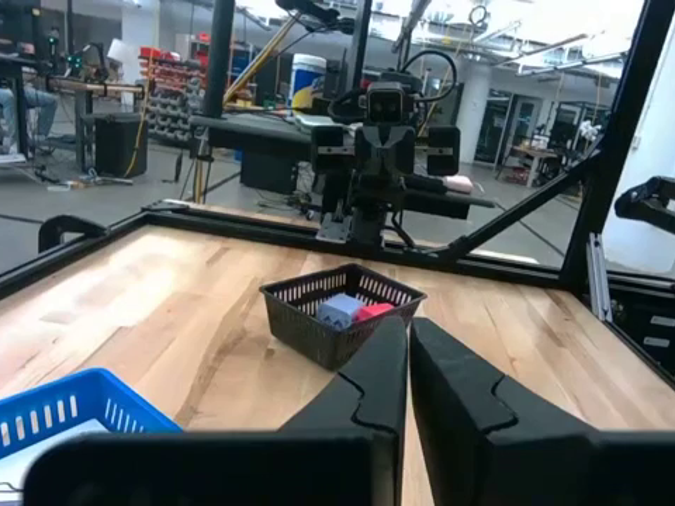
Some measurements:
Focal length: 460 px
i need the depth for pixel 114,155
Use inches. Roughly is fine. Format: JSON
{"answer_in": 133}
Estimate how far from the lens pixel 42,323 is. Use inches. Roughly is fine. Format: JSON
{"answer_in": 15}
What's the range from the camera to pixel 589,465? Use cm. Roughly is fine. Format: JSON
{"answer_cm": 3}
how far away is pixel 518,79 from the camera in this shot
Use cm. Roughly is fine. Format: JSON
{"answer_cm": 368}
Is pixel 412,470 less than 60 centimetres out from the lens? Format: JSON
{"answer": true}
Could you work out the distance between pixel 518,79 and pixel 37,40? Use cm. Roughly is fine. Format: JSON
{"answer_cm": 353}
